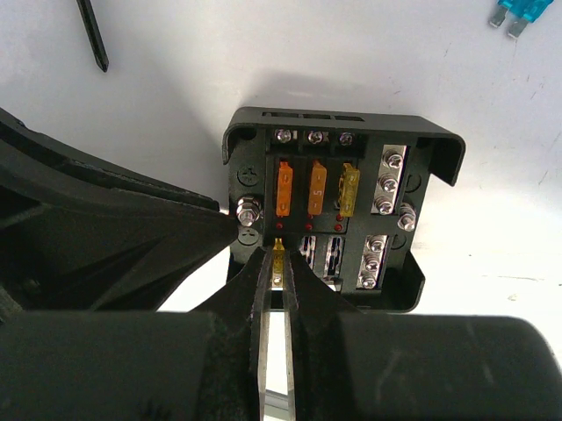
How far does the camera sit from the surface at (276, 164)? 13.1cm from the camera.
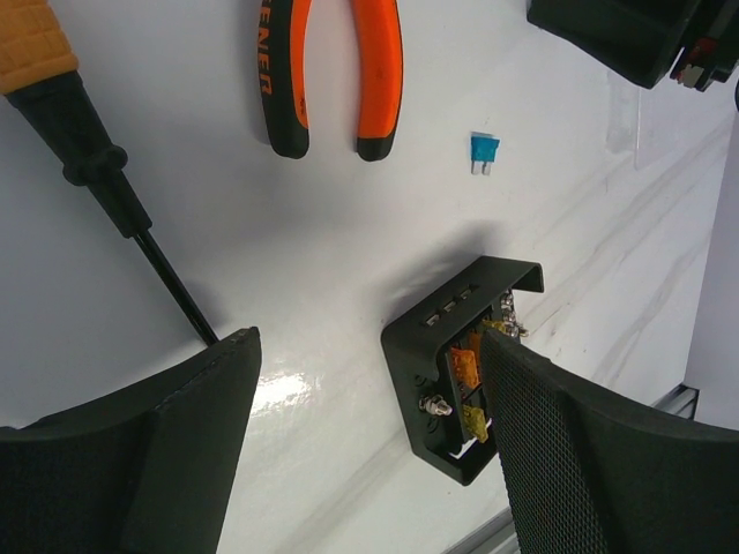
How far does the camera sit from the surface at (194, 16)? 13.5cm from the camera.
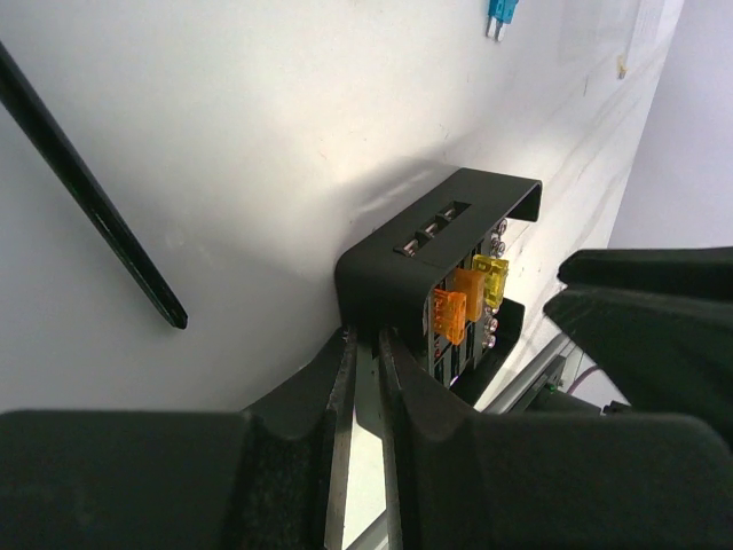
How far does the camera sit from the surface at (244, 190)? 10.1cm from the camera.
